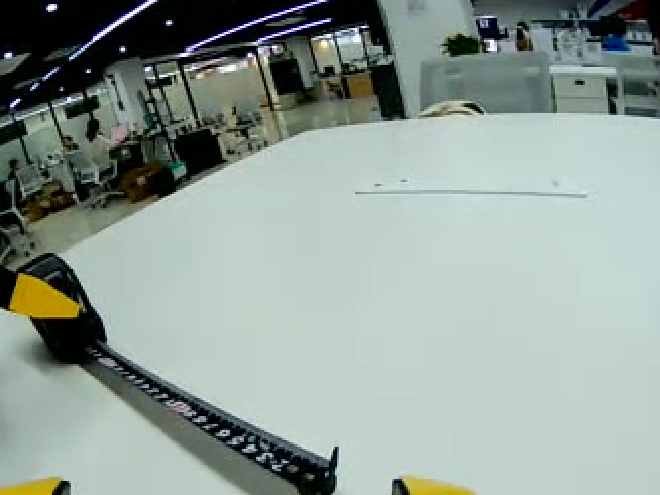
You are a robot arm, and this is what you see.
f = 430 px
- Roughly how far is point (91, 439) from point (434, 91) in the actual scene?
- 129 cm.
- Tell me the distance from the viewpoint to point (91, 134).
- 503 cm.
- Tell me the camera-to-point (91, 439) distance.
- 21 cm.
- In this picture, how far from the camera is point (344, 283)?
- 34 cm.
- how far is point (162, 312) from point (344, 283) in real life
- 16 cm.
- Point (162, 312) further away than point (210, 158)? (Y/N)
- N.
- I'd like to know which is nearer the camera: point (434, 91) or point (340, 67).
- Point (434, 91).
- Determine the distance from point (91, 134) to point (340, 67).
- 359 cm.
